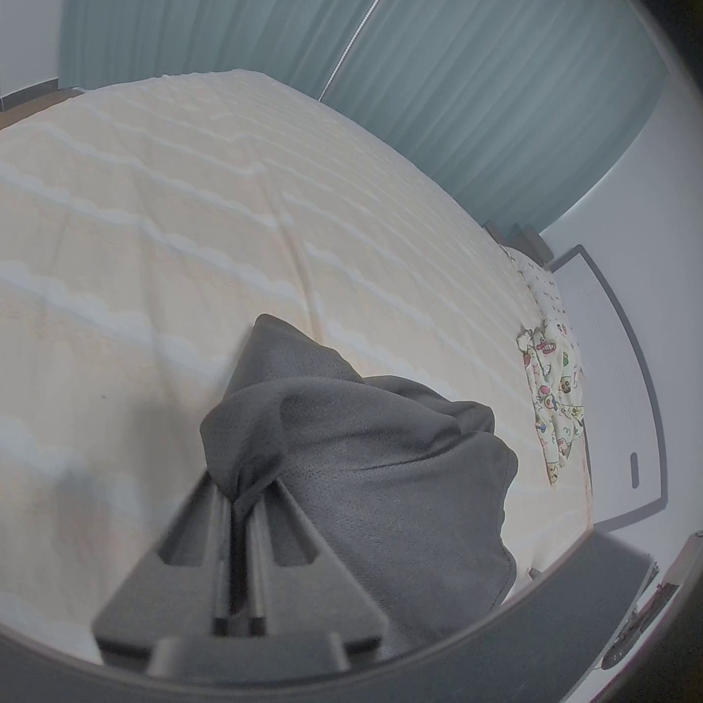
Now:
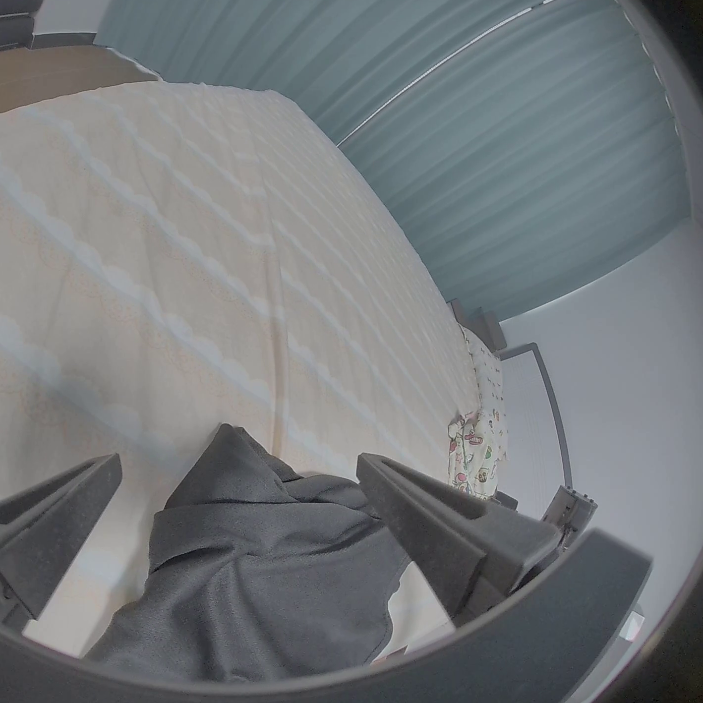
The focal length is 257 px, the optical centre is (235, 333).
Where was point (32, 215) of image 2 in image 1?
[31, 189]
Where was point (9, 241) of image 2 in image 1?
[13, 210]
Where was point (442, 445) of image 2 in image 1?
[516, 358]
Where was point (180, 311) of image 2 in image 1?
[181, 230]
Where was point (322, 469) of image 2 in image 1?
[385, 372]
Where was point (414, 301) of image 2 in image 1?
[442, 219]
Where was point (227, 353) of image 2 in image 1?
[238, 259]
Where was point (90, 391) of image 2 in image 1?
[97, 304]
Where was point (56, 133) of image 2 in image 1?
[39, 134]
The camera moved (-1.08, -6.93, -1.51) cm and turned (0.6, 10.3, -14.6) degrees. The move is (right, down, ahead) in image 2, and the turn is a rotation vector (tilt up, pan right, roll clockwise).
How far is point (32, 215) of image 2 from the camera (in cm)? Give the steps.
Same point in image 1: (31, 189)
Lens distortion: too large to triangulate
Estimated depth ≈ 13.8 cm
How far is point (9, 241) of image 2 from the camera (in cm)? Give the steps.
Same point in image 1: (13, 210)
Lens distortion: too large to triangulate
Estimated depth ≈ 12.5 cm
